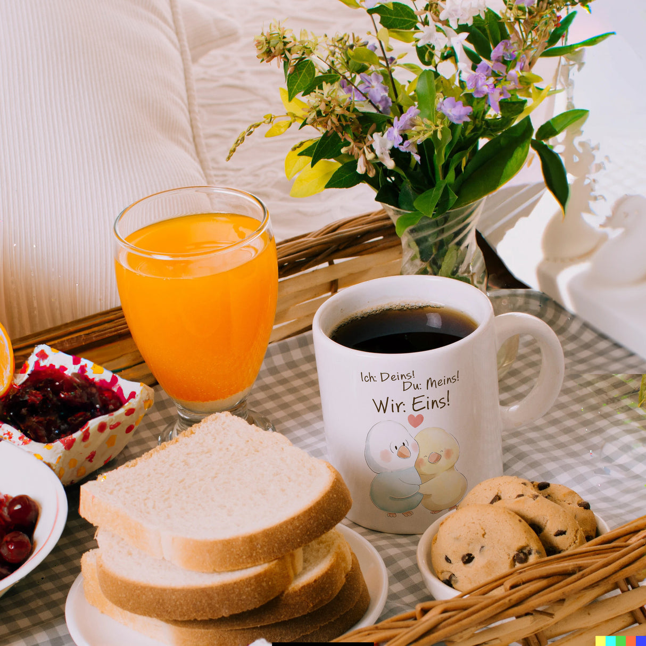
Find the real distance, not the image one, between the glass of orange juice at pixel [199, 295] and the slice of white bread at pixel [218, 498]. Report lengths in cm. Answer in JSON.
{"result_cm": 11.8}
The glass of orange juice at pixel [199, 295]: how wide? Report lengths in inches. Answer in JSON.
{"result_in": 3.1}
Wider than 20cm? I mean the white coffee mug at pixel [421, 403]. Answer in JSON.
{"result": false}
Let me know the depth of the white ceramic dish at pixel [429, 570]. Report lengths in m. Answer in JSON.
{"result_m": 0.464}
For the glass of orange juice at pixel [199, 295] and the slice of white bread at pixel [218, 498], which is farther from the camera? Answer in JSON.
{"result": "glass of orange juice"}
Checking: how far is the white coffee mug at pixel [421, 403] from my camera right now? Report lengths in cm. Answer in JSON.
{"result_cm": 49.5}
